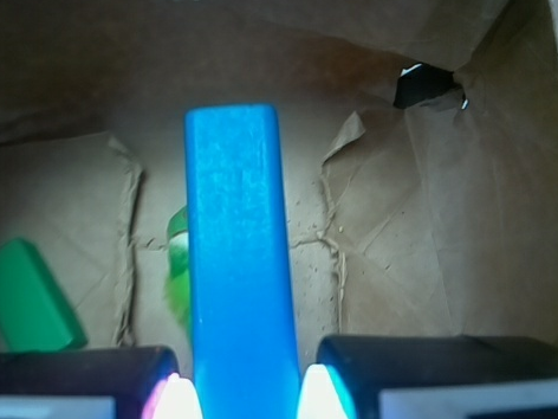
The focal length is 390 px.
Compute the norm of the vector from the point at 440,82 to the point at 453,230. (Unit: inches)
I get 3.2in.
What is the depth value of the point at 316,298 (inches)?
Depth: 8.5in.
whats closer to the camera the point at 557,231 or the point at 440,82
The point at 557,231, it seems.
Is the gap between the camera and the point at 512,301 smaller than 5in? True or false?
false
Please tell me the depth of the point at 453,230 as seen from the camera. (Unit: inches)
8.7in or so.
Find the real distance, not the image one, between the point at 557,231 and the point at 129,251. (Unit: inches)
It's about 8.2in.
